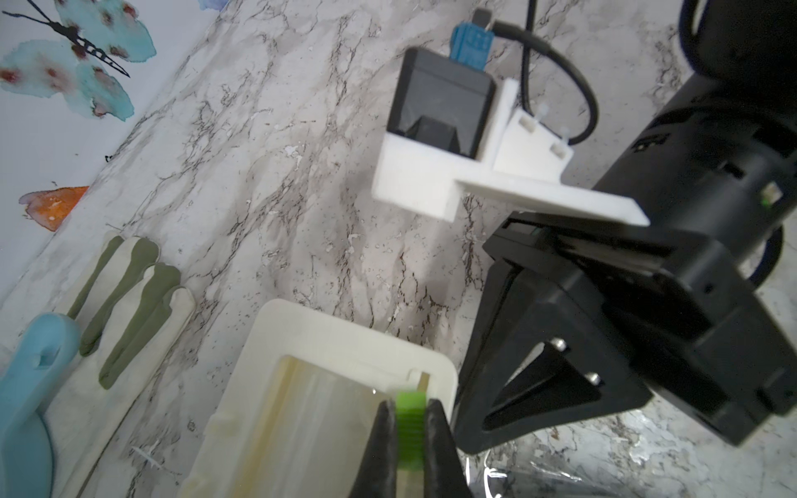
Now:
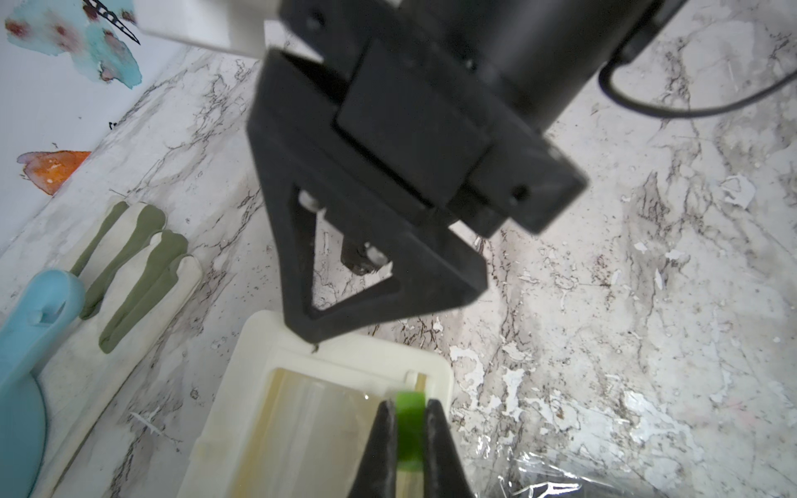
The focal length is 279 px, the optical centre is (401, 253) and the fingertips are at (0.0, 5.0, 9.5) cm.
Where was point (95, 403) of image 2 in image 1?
[96, 440]
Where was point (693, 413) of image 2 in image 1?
[696, 428]
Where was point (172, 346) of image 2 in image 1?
[169, 378]
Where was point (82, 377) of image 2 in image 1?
[85, 414]
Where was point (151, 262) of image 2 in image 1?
[145, 296]
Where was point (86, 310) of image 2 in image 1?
[86, 347]
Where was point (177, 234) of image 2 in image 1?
[170, 266]
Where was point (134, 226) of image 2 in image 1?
[129, 260]
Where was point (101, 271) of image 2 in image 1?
[99, 307]
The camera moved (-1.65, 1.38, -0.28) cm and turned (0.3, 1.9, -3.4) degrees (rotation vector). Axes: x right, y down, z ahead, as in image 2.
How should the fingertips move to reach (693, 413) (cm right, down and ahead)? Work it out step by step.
In image 1: (696, 428)
Lens distortion: small
With the camera's turn undone = (696, 428) rotated by (-0.3, -1.9, 3.4) degrees = (668, 441)
Disparity in y = 441 - 413 = 28 px
Pixels from centre = 441 - 253 = 188 px
Depth = (focal length · move down - pixels from centre · move ahead) / disparity = (279 · 1.38 - 188 · (-0.28)) / 28 = (385.02 - (-52.64)) / 28 = 437.66 / 28 = 15.6 cm
Right of the camera ≈ 16.4 cm
Down from the camera ≈ 8.3 cm
From the fingertips = (right, down, depth) - fingertips = (16.4, 8.3, 15.6) - (0.0, 5.0, 9.5) = (16.4, 3.3, 6.1) cm
If I closed now, would that point be between the fingertips? no
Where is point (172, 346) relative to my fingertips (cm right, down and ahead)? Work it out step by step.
In image 1: (169, 378)
Lens distortion: small
With the camera's turn undone = (169, 378) rotated by (-0.3, -1.9, 3.4) degrees = (145, 369)
Disparity in x = 145 - 172 = -27 px
Pixels from centre = 145 - 401 = -256 px
Depth = (focal length · move right - pixels from centre · move ahead) / disparity = (279 · (-1.65) - (-256) · (-0.28)) / (-27) = (-460.35 - 71.68) / (-27) = -532.03 / (-27) = 19.7 cm
Right of the camera ≈ -16.3 cm
Down from the camera ≈ 6.1 cm
From the fingertips = (right, down, depth) - fingertips = (-16.3, 6.1, 19.7) - (0.0, 5.0, 9.5) = (-16.3, 1.1, 10.2) cm
If I closed now, would that point be between the fingertips? no
